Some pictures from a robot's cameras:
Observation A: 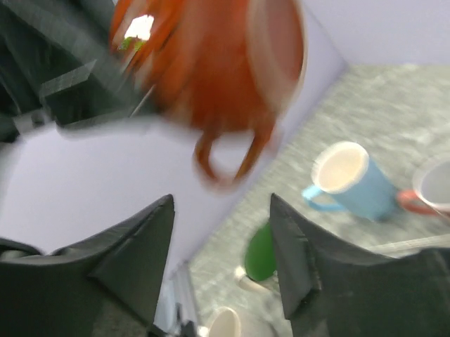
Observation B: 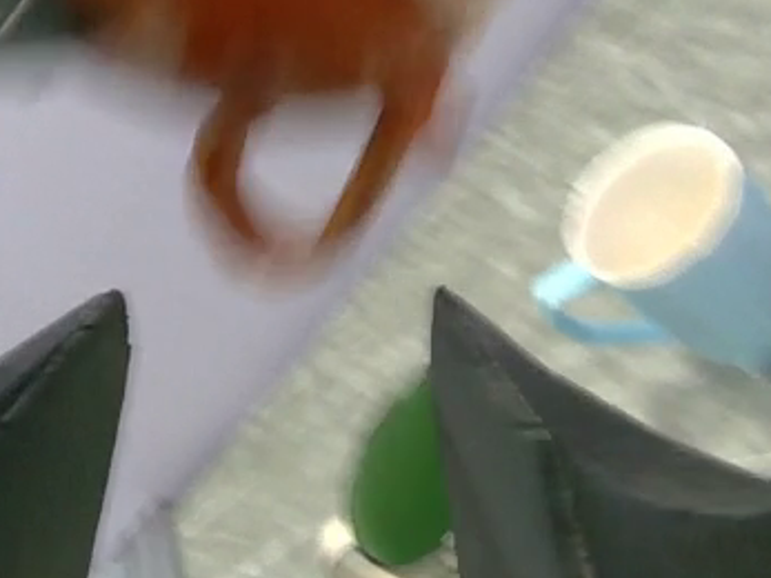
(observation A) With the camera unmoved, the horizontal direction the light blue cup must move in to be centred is left.
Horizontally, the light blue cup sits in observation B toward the right.
